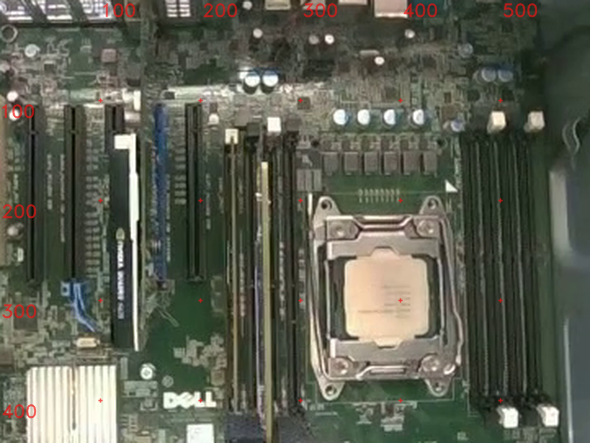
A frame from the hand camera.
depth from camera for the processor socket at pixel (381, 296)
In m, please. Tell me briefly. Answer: The camera is 0.335 m from the processor socket at pixel (381, 296).
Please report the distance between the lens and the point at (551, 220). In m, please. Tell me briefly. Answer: 0.357 m, roughly.
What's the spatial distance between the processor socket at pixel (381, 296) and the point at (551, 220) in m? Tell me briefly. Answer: Around 0.102 m.
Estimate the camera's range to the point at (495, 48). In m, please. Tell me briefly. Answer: Roughly 0.357 m from the viewpoint.
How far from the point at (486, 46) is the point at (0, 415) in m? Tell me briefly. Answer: Roughly 0.317 m in a straight line.
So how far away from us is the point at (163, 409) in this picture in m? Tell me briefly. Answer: The point at (163, 409) sits about 0.325 m away.
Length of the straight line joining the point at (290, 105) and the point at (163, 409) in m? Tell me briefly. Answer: Around 0.169 m.
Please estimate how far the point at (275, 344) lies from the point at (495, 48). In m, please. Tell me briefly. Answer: Roughly 0.196 m in a straight line.
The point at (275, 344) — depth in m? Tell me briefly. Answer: Its depth is about 0.331 m.
